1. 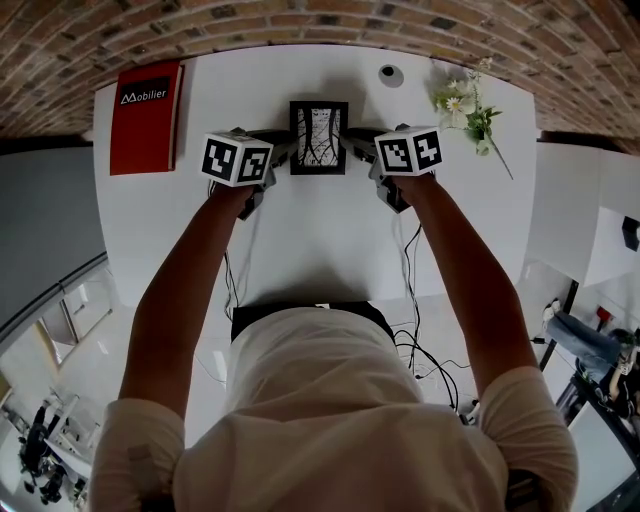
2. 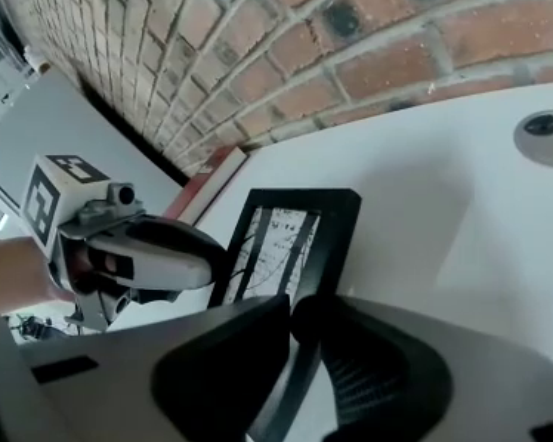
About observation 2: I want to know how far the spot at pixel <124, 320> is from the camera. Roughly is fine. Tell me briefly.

42 cm or so.

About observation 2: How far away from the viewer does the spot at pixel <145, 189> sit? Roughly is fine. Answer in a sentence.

The camera is 91 cm from the spot at pixel <145, 189>.

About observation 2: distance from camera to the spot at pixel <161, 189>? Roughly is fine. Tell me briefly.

About 95 cm from the camera.

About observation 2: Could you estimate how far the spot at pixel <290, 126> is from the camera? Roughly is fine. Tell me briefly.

Somewhere near 34 cm.

